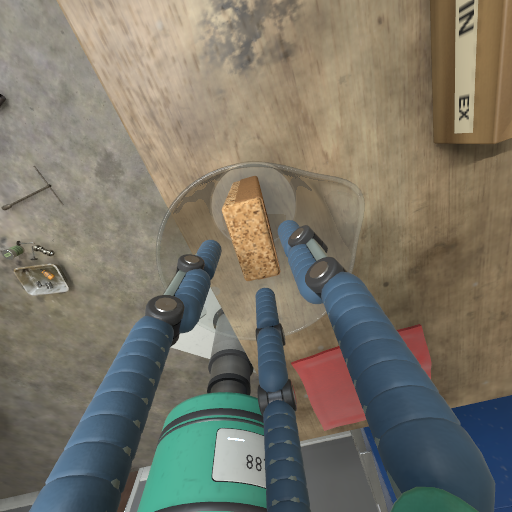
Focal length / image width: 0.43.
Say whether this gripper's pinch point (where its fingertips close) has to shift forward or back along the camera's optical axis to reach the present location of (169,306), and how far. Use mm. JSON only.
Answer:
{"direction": "back", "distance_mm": 72}

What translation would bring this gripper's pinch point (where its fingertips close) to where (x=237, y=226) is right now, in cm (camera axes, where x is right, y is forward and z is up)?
(-1.2, -0.3, 2.9)

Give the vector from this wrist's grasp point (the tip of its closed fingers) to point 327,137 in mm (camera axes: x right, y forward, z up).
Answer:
(74, 76, 131)

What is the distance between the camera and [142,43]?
208 mm

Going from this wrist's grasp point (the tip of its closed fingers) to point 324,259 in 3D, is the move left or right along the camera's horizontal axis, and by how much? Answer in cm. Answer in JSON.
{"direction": "right", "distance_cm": 2.8}

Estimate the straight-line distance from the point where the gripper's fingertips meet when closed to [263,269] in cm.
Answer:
1.4

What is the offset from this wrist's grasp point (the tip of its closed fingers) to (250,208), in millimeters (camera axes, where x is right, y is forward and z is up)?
(-3, -8, 40)

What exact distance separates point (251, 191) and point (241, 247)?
0.142 ft

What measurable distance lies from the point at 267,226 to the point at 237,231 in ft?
0.071

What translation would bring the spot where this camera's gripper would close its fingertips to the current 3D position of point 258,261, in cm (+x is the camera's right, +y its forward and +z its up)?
(0.2, 0.9, 0.4)

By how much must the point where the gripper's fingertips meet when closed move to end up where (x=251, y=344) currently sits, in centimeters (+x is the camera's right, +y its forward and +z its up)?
(-0.6, 20.1, -13.0)

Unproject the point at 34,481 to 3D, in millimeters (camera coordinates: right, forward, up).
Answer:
(-2170, 2304, -2209)

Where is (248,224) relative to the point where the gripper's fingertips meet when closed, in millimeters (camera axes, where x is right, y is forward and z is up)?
(-5, -3, 30)

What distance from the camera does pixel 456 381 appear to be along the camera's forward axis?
0.417 metres

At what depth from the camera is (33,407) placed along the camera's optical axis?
1.806 metres

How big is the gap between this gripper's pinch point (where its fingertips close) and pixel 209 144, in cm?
15.3

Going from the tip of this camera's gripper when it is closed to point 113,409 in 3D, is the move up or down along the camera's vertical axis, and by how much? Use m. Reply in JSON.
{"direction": "down", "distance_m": 0.030}

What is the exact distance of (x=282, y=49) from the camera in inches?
8.30

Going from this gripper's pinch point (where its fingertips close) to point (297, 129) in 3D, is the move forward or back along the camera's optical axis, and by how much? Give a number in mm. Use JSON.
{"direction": "forward", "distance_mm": 73}

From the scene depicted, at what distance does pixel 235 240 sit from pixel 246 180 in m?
0.093
